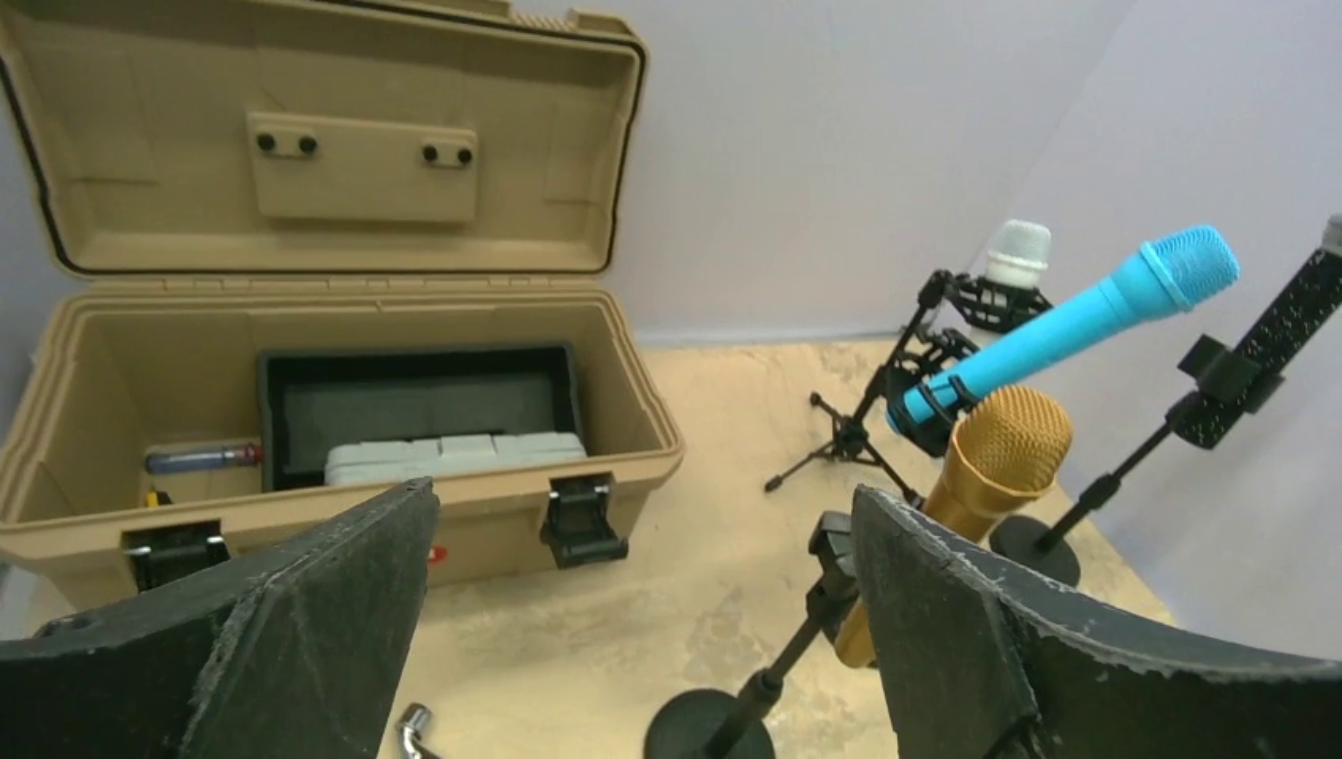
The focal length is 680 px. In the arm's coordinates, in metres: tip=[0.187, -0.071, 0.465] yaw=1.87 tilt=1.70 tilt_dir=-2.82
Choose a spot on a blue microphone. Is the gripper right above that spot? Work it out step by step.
Blue microphone: at (1181, 268)
Where the gripper would land: below the picture
Offset right in the picture ≈ 0.316 m
Offset up in the picture ≈ 0.243 m
Picture right, in the arm's axes = (cos(yaw), sin(yaw)) = (cos(1.87), sin(1.87)) = (-0.295, 0.956)
Picture up, in the arm's axes = (-sin(yaw), cos(yaw)) = (-0.956, -0.295)
Move = offset right · picture right + offset up · picture up = 0.316 · (-0.295, 0.956) + 0.243 · (-0.956, -0.295) = (-0.326, 0.230) m
Goal = tip + move = (0.187, -0.071) + (-0.326, 0.230) = (-0.139, 0.159) m
Distance to move = √((-0.326)² + 0.230²) = 0.399 m
Lined up (within 0.02 m)? 0.399 ≥ 0.02, so no
